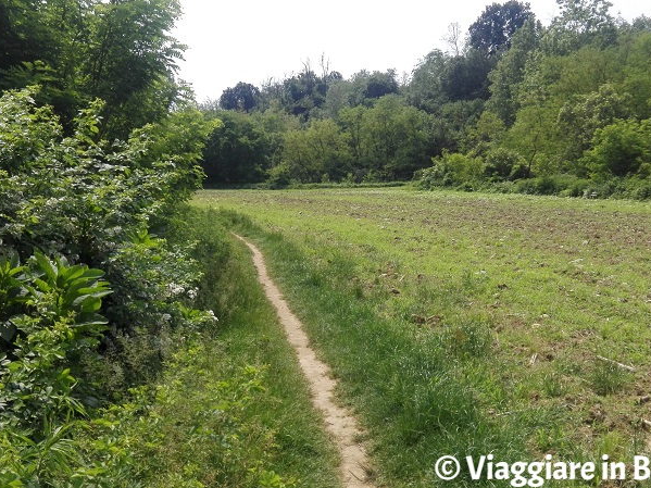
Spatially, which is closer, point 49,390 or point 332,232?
point 49,390

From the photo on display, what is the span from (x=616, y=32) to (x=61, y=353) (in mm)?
79595

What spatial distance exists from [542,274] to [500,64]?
77096 mm

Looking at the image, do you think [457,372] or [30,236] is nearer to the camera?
[30,236]

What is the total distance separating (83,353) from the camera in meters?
4.77

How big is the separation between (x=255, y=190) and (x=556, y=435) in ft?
192

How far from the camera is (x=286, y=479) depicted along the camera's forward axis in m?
4.71

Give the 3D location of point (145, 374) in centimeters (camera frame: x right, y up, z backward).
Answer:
(-187, -135, -536)

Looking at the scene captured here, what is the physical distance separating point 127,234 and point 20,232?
4.84 ft

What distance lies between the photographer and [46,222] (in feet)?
17.6

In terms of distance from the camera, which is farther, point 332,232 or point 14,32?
point 332,232

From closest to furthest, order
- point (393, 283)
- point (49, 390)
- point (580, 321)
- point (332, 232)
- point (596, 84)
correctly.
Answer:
point (49, 390) → point (580, 321) → point (393, 283) → point (332, 232) → point (596, 84)

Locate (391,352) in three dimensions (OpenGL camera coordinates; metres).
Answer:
(0.92, -1.52, -7.42)

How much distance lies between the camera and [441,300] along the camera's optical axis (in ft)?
33.3

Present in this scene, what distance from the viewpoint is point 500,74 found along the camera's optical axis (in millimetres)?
79311

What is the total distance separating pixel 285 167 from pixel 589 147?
4282cm

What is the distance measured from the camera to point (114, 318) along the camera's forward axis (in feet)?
19.2

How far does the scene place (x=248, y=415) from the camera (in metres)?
5.35

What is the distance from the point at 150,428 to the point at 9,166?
3713 millimetres

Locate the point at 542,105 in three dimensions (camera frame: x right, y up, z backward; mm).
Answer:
(23154, 14744, -57305)

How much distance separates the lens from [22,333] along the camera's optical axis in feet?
15.4

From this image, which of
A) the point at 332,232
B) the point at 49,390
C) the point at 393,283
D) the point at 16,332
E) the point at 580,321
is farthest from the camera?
the point at 332,232

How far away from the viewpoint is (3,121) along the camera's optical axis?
19.9ft
